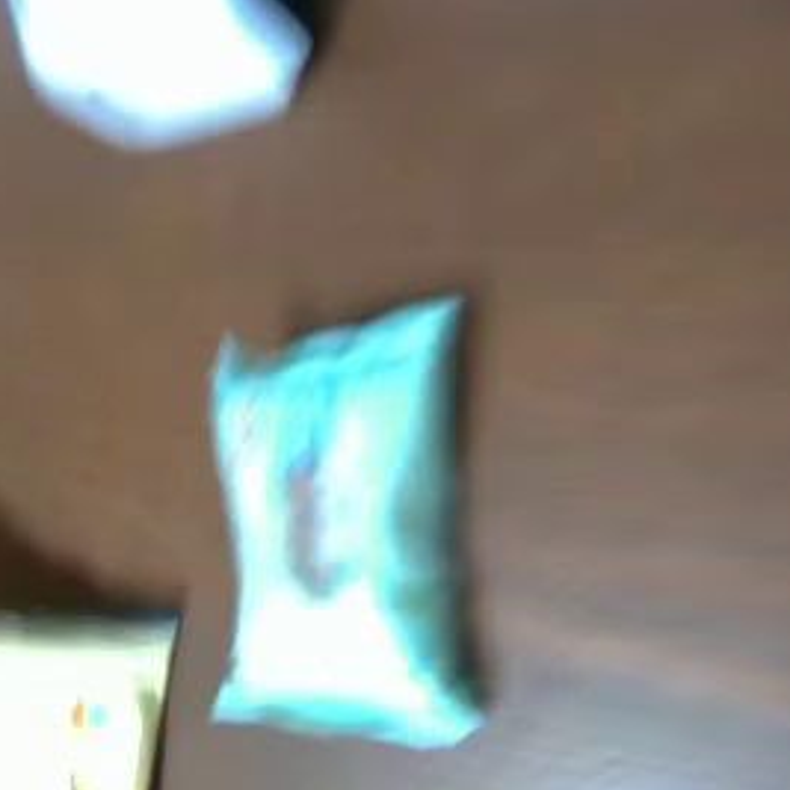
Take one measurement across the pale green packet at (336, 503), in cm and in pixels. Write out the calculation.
Actual size ≈ 12.8 cm
Endpoints: (328, 332), (348, 734)
Apparent size = √((348 − 328)² + (734 − 332)²) = 402 px
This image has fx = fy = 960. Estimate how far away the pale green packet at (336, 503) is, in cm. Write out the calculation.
Distance = focal length × actual size ÷ apparent size = 960 × 12.8 ÷ 402 = 30.6 cm
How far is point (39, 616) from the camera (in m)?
0.384
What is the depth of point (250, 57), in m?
0.325
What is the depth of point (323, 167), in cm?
34.3
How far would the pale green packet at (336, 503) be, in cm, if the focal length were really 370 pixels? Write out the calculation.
Distance = focal length × actual size ÷ apparent size = 370 × 12.8 ÷ 402 = 11.8 cm
